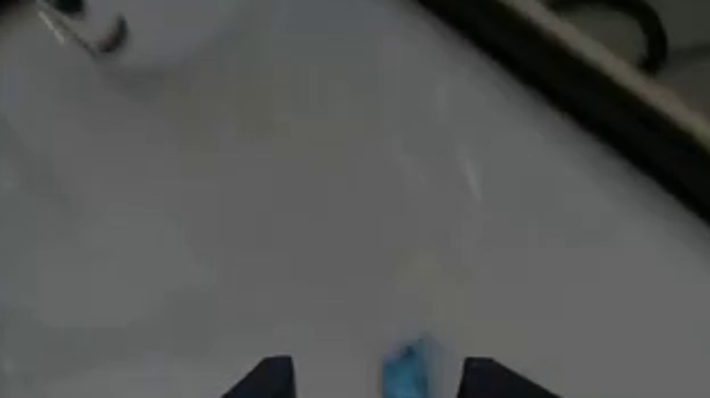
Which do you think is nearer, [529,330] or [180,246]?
[529,330]

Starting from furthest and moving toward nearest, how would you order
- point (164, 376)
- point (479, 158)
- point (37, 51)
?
point (37, 51)
point (479, 158)
point (164, 376)

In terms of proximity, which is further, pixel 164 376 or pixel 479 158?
pixel 479 158

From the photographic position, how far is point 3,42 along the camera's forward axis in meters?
0.457

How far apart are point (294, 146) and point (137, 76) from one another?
4.42 inches

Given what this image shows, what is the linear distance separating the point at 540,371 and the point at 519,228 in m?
0.067

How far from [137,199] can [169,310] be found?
0.225 feet

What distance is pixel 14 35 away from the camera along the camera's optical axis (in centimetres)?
45.9

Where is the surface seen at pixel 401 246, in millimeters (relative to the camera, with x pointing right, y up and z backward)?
(21, -22, -338)

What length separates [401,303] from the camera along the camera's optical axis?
323mm

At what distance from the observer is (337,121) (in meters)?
0.380

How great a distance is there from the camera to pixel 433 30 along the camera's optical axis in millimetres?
400

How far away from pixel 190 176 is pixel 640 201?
0.215 m

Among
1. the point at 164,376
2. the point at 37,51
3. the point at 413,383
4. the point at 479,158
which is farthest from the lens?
the point at 37,51

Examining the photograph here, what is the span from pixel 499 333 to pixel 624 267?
0.197 feet

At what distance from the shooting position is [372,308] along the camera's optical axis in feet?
1.061

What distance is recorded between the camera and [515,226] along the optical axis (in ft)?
1.096

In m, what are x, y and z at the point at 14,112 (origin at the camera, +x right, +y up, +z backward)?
(-0.199, 0.050, -0.424)

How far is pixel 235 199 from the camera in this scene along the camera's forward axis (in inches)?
14.42

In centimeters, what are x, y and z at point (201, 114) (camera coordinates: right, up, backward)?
(-8.3, 4.5, -39.8)

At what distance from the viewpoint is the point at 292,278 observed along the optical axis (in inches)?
13.31

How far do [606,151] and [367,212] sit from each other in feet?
0.369

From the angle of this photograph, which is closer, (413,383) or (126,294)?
(413,383)
